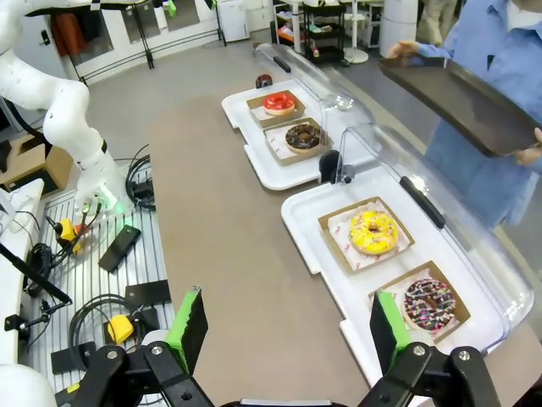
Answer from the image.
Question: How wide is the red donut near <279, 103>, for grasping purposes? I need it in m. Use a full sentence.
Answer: The estimated width of the red donut near <279, 103> is 0.089 m.

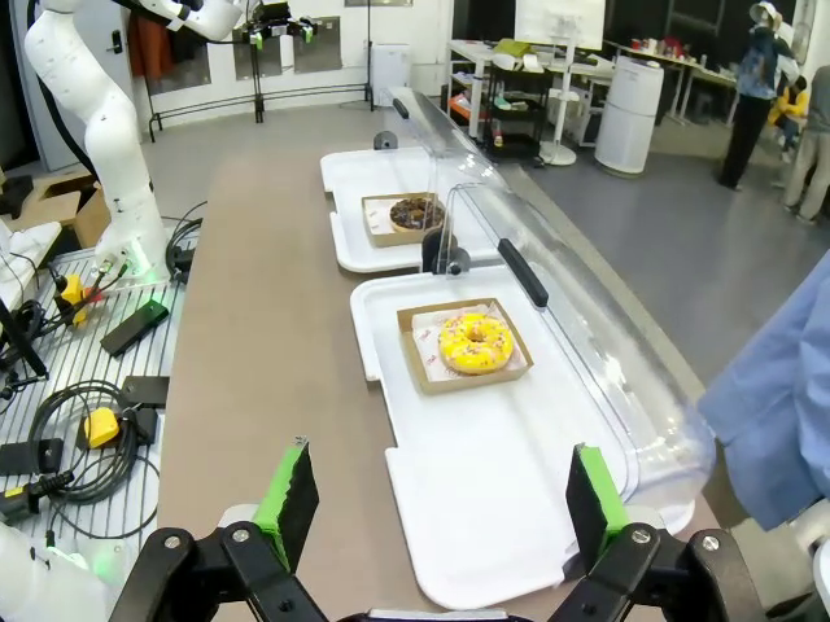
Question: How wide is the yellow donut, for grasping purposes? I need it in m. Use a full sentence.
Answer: The estimated width of the yellow donut is 0.092 m.

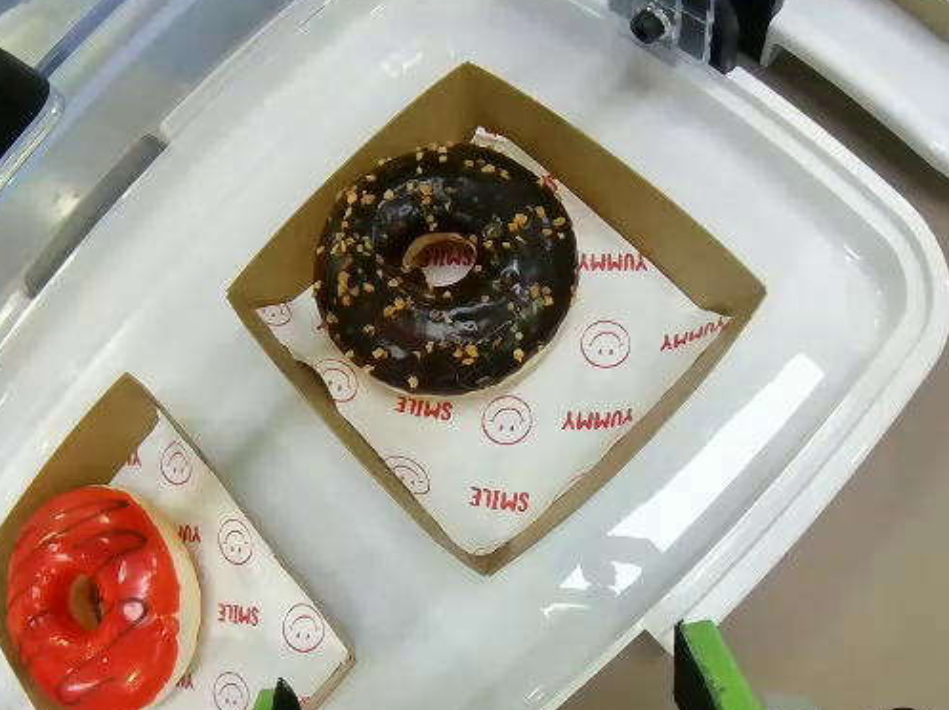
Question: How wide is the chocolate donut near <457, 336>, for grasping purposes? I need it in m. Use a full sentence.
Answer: The estimated width of the chocolate donut near <457, 336> is 0.089 m.

